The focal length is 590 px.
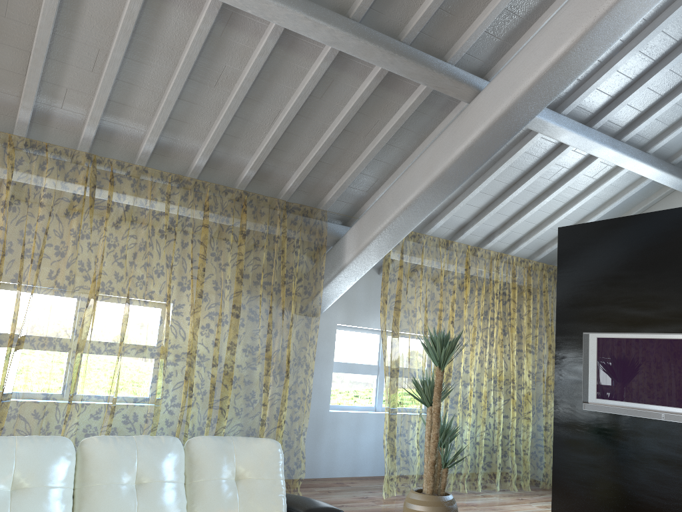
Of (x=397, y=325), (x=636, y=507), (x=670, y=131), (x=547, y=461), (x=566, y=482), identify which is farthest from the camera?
(x=547, y=461)

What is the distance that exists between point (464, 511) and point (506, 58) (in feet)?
12.6

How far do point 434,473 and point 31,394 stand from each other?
23.1 ft

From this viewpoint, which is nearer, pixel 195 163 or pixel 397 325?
pixel 195 163

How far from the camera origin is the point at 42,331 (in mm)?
9296

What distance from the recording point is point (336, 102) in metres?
4.56

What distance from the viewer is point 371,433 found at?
6535 millimetres

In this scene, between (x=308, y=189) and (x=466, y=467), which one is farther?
(x=466, y=467)

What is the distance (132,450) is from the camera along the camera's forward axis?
2.62 metres

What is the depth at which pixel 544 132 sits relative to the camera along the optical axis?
4851 mm

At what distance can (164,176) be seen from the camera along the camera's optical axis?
1031 cm

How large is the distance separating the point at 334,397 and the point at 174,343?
4.37 meters

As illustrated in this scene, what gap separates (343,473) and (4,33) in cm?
500

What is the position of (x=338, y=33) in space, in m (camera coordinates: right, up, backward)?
(-0.02, 1.40, -3.72)

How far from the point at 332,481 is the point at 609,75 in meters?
4.54

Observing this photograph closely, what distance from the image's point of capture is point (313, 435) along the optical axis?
6.14 metres

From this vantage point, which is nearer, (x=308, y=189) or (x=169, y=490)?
(x=169, y=490)

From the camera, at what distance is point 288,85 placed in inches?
171

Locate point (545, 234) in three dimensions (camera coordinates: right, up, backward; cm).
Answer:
(234, 25, -677)

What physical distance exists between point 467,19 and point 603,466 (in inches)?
142

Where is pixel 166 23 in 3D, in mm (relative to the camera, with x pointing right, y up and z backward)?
(-1108, 1477, -3759)

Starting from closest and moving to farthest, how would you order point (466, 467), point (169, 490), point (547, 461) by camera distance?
1. point (169, 490)
2. point (466, 467)
3. point (547, 461)

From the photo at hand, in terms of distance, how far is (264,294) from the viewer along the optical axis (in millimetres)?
10770
